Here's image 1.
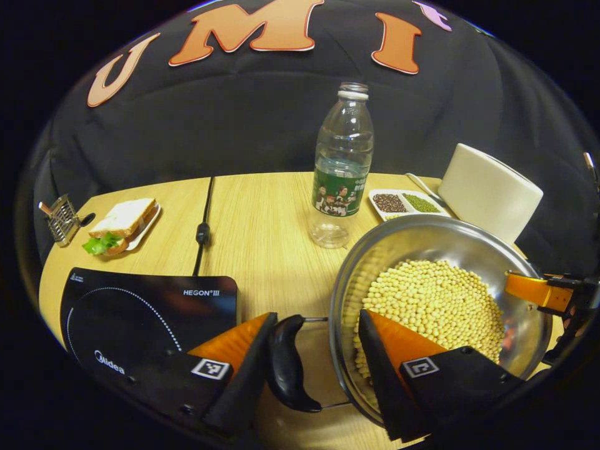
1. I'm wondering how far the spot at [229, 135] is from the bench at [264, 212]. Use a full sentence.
The 3D distance between the bench at [264, 212] and the spot at [229, 135] comes to 308 mm.
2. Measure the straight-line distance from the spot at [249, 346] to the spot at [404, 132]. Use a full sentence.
The distance from the spot at [249, 346] to the spot at [404, 132] is 666 mm.
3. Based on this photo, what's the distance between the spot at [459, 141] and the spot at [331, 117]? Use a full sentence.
The straight-line distance between the spot at [459, 141] and the spot at [331, 117] is 636 mm.
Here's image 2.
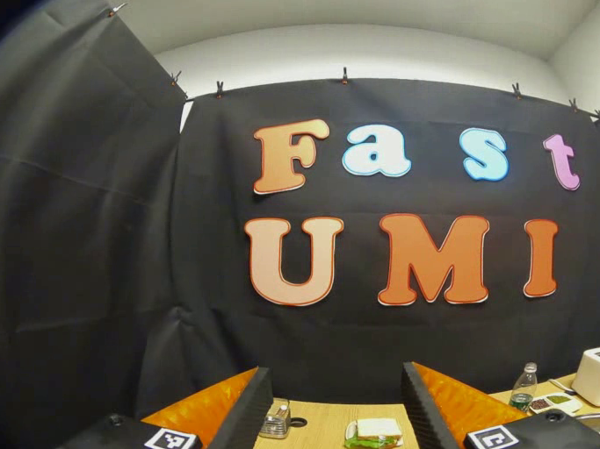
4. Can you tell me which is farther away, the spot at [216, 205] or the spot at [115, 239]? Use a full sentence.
Measured from the camera, the farther of the spot at [216, 205] and the spot at [115, 239] is the spot at [216, 205].
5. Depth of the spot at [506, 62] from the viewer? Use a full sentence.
Seen from the camera, the spot at [506, 62] lies at a depth of 1049 mm.
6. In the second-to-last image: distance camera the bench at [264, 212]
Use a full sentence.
From the lens, the bench at [264, 212] is about 320 mm away.
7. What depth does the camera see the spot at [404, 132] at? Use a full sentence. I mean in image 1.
The depth of the spot at [404, 132] is 493 mm.
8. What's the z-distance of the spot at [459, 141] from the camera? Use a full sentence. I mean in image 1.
The spot at [459, 141] lies at roughly 476 mm from the camera.
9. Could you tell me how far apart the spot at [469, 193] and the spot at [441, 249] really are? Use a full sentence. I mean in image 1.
Taking depth into account, the spot at [469, 193] and the spot at [441, 249] are 196 mm apart.
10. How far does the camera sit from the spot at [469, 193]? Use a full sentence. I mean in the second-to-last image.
The z-distance from the camera to the spot at [469, 193] is 280 mm.
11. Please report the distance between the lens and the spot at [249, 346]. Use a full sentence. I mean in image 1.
Along the camera's viewing axis, the spot at [249, 346] is 90 mm out.
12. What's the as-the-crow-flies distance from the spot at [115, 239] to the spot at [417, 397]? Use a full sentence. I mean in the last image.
distance from the spot at [115, 239] to the spot at [417, 397] is roughly 789 mm
